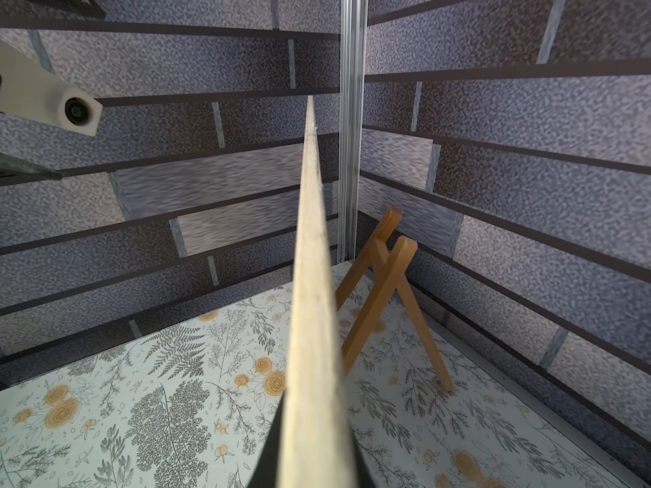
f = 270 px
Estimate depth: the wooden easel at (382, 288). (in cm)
Around 28.0 centimeters.
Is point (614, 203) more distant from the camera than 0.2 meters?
Yes.
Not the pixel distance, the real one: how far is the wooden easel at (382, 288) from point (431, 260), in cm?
Around 28.9 centimeters.
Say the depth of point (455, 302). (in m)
Around 0.508 meters.
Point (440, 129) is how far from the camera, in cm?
Around 45.6 centimeters.
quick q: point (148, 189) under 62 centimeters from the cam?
Yes.
